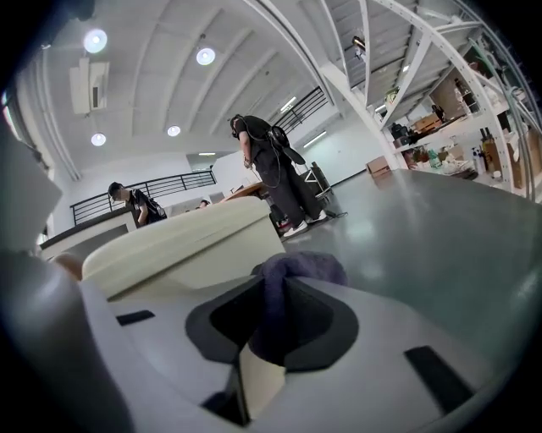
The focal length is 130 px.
What depth does the camera see the surface at [323, 202] at?
223.9 cm

Compute the depth of the cloth at pixel [273, 283] in camera coordinates.
9.8 cm

What is the distance between the camera and the bin at pixel [182, 246]?
10.1 cm

What's the distance from my viewpoint to the surface at [375, 205]?
90.2 cm

Quick one: depth of the surface at [240, 260]?
14.2 cm

Is the surface at [194, 110] or the surface at [275, 96] the nearer one?
the surface at [194, 110]

